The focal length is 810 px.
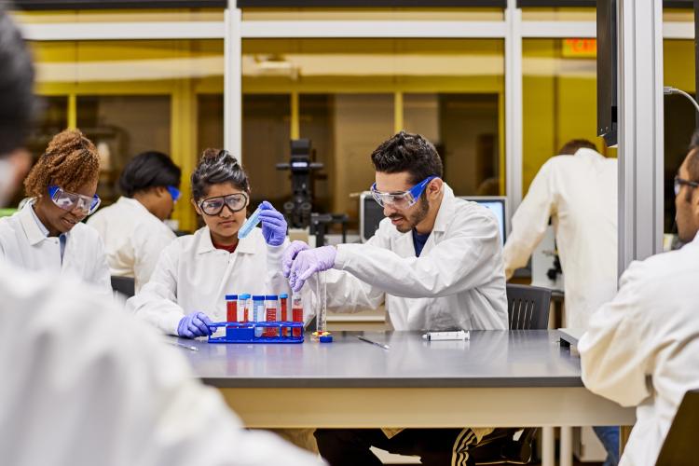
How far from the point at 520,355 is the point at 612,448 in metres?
1.65

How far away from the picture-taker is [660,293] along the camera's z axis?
160 centimetres

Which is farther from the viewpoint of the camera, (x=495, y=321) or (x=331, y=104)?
(x=331, y=104)

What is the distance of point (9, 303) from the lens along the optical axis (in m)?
0.48

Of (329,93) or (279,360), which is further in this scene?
(329,93)

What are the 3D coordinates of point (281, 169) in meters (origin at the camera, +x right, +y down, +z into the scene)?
(-0.36, -0.34, 4.37)

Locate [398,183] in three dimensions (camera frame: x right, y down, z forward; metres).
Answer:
(0.16, -0.17, 2.72)

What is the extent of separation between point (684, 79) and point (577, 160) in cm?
75

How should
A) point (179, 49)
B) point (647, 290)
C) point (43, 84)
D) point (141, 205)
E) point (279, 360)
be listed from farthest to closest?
point (179, 49)
point (141, 205)
point (279, 360)
point (647, 290)
point (43, 84)

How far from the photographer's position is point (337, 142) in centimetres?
880

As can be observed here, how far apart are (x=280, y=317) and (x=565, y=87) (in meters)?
6.13

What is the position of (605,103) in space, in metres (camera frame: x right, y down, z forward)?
(0.73, -0.37, 2.30)

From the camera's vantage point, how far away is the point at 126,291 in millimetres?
3164

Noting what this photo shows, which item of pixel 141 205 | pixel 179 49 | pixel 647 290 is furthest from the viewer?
pixel 179 49

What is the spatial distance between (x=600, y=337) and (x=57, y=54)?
24.6 feet

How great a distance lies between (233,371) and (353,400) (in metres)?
0.29

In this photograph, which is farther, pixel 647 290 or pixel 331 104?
pixel 331 104

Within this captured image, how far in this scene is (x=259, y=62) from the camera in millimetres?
8047

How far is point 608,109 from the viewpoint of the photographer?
2.27 metres

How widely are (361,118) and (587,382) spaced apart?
23.9 ft

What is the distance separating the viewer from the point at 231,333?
2.44 meters

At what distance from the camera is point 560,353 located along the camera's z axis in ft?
7.15

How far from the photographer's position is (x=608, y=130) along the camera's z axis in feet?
7.43
